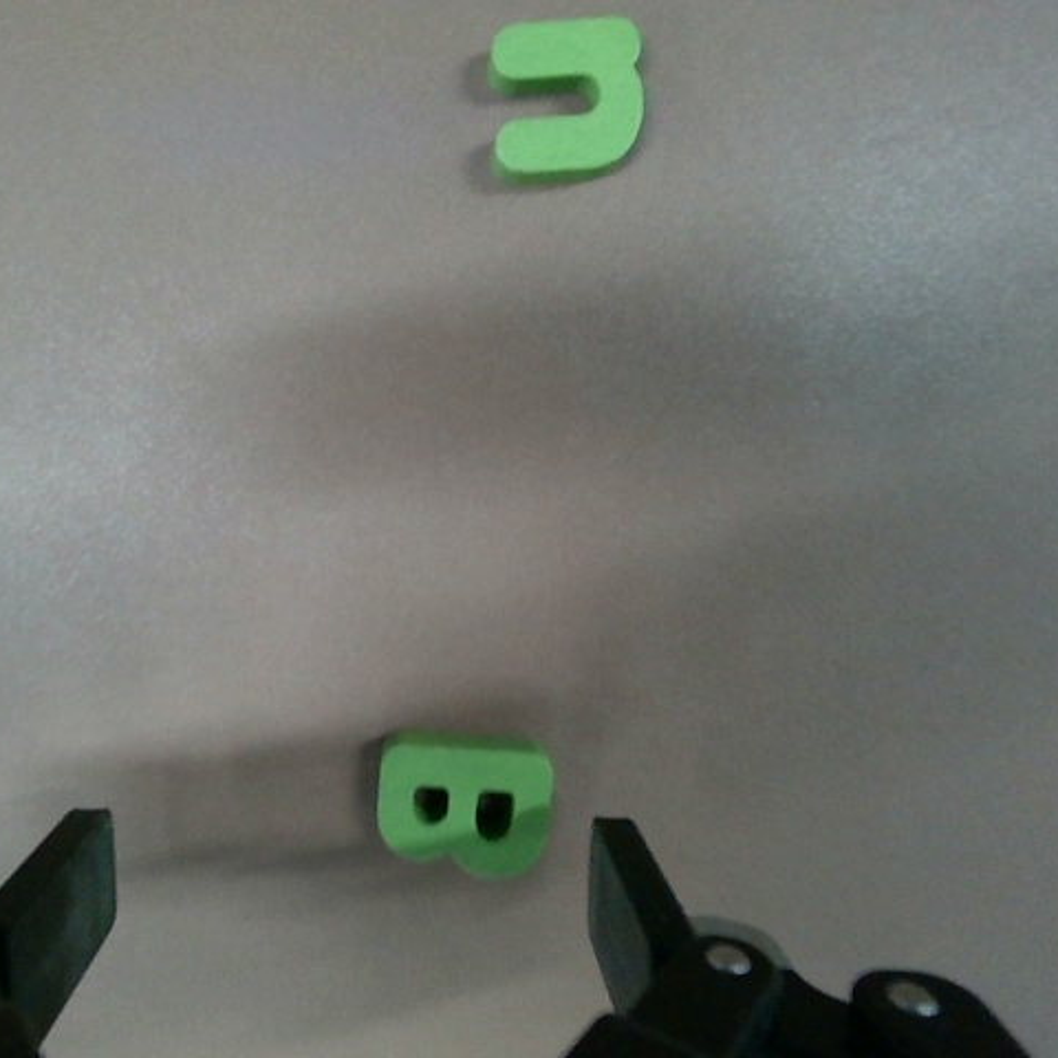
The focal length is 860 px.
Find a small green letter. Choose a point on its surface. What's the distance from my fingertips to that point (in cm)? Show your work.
Where the fingertips would meet: at (352, 861), depth ≈ 16.4 cm
Small green letter: at (466, 799), depth ≈ 15.9 cm
Ahead = object depth - fingertip depth = 15.9 - 16.4 = -0.5 cm
Right of the fingertips ≈ 2.2 cm
Down from the fingertips ≈ -1.4 cm
Total distance = √(ahead² + right² + down²) = √((-0.5)² + 2.2² + (-1.4)²) = 2.7 cm
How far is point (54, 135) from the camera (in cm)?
15.2
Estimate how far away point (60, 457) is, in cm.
15.9
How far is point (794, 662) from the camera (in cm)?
16.4
